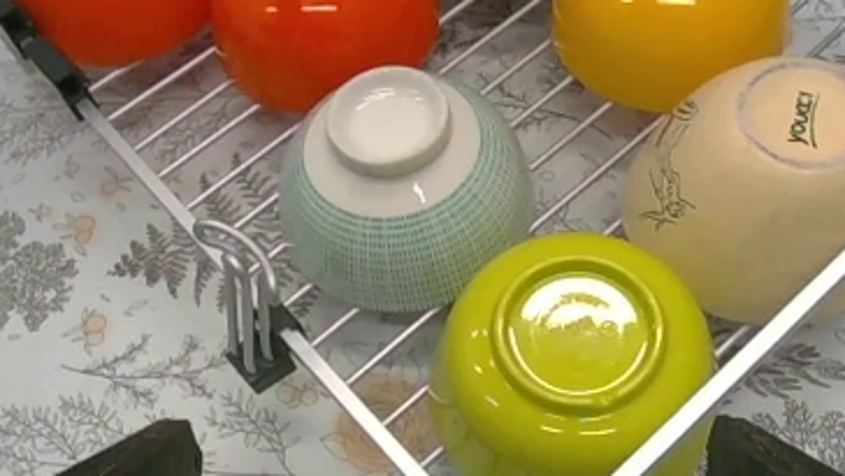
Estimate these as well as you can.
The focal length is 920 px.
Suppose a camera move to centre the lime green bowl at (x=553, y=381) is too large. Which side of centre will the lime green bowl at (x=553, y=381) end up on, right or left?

left

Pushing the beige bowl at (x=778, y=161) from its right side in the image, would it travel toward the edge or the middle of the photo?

the middle

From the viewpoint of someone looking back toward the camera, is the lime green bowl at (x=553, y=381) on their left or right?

left

